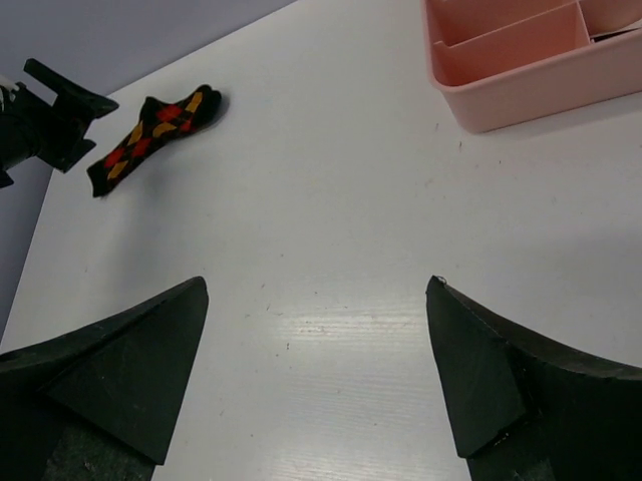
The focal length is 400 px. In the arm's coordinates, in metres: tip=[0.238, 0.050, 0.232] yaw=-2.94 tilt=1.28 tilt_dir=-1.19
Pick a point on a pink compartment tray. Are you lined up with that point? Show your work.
Pink compartment tray: at (500, 50)
Where the gripper would land if it went straight down: (459, 342)
Gap right in the picture ≈ 0.072 m
Gap up in the picture ≈ 0.255 m
Picture right, in the arm's axes = (cos(yaw), sin(yaw)) = (cos(-2.94), sin(-2.94)) = (-0.980, -0.200)
Picture up, in the arm's axes = (-sin(yaw), cos(yaw)) = (0.200, -0.980)
Move = gap right × picture right + gap up × picture up = 0.072 × (-0.980, -0.200) + 0.255 × (0.200, -0.980) = (-0.020, -0.264) m
Target = tip + move = (0.238, 0.050) + (-0.020, -0.264) = (0.218, -0.214) m
Length of the move = √((-0.020)² + (-0.264)²) = 0.265 m
Lined up (within 0.02 m)? 0.265 ≥ 0.02, so no
